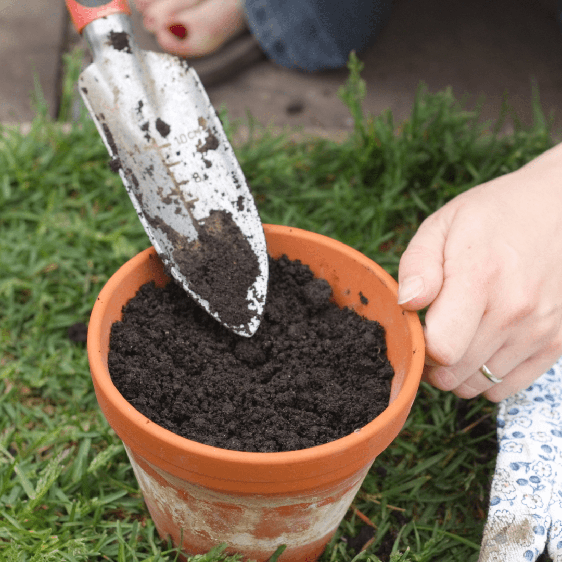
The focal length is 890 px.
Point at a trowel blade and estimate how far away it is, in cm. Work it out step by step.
Position in the image: (179, 173)
Edge pixels: (103, 18), (255, 328)
Apparent span = √((255 - 103)² + (328 - 18)²) = 345 px
Real span ≈ 17.8 cm
Distance = focal length × real span / apparent span = 890 × 17.8 / 345 = 45.9 cm
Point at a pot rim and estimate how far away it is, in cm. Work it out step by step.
Position in the image: (258, 457)
Edge pixels: (90, 367), (419, 375)
Apparent span = √((419 - 90)² + (375 - 367)²) = 329 px
Real span ≈ 13.9 cm
Distance = focal length × real span / apparent span = 890 × 13.9 / 329 = 37.6 cm
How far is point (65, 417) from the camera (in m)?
0.506
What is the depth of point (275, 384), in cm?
42.1
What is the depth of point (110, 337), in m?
0.419
